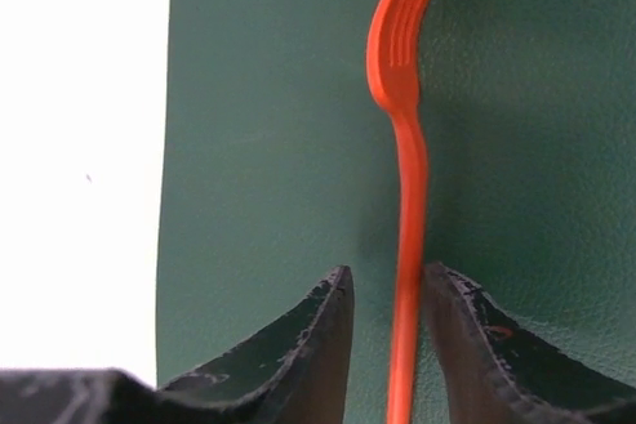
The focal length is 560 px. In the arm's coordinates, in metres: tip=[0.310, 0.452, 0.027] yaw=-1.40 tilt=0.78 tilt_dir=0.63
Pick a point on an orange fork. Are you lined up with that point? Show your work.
Orange fork: pixel (410, 192)
Spot straight below the gripper: (398, 276)
Error right in the picture ≈ 0.006 m
Error up in the picture ≈ 0.023 m
Picture right, in the arm's axes = (cos(yaw), sin(yaw)) = (cos(-1.40), sin(-1.40)) = (0.170, -0.985)
Picture up, in the arm's axes = (-sin(yaw), cos(yaw)) = (0.985, 0.170)
Move = error right × picture right + error up × picture up = 0.006 × (0.170, -0.985) + 0.023 × (0.985, 0.170) = (0.024, -0.002) m
Goal = tip + move = (0.310, 0.452) + (0.024, -0.002) = (0.334, 0.450) m
Length of the move = √(0.024² + (-0.002)²) = 0.024 m
Lined up (within 0.02 m)? 0.024 ≥ 0.02, so no
